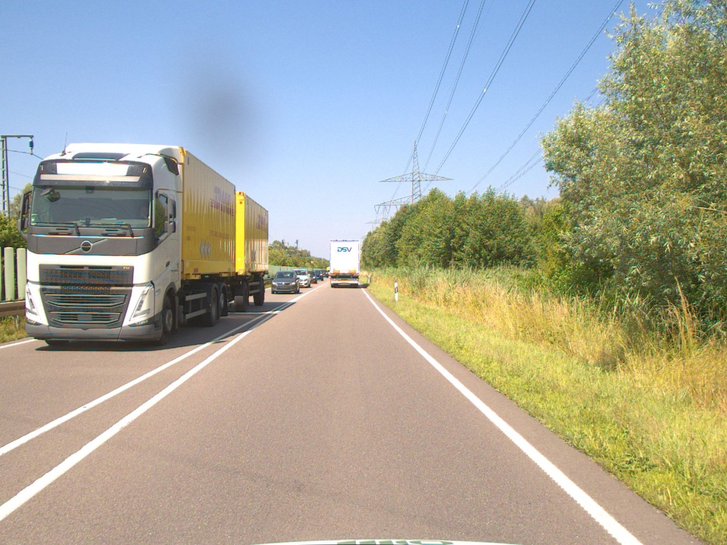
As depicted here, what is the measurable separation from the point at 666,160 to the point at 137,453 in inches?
461

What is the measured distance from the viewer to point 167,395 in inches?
352

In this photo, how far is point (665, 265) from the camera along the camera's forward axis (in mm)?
10040

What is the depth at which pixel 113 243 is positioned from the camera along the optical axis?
14367 millimetres

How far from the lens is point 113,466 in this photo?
5.66 metres

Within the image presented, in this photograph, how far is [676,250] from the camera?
9.17 m

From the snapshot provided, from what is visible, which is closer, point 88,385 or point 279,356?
point 88,385

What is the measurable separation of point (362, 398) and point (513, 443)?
2541 mm

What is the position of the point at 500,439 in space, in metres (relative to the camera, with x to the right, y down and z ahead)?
(1.25, 1.46, 6.73)

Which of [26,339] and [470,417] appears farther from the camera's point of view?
[26,339]

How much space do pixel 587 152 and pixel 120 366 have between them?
12.8m

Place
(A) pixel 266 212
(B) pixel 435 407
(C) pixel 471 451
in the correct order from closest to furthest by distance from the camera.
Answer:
(C) pixel 471 451
(B) pixel 435 407
(A) pixel 266 212

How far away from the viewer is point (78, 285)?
14377 mm

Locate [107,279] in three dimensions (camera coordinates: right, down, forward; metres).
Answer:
(-5.04, 0.14, 14.39)

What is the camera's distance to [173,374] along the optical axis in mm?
10755

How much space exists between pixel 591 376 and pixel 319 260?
173 feet

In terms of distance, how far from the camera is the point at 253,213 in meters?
27.5

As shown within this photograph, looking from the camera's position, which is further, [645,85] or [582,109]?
[582,109]

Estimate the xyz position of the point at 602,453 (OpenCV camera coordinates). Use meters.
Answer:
(2.02, 1.46, 6.22)

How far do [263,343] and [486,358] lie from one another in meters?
5.24

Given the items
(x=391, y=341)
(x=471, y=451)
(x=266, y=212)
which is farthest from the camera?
(x=266, y=212)

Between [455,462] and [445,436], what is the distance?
96 cm

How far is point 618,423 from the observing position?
7.10m
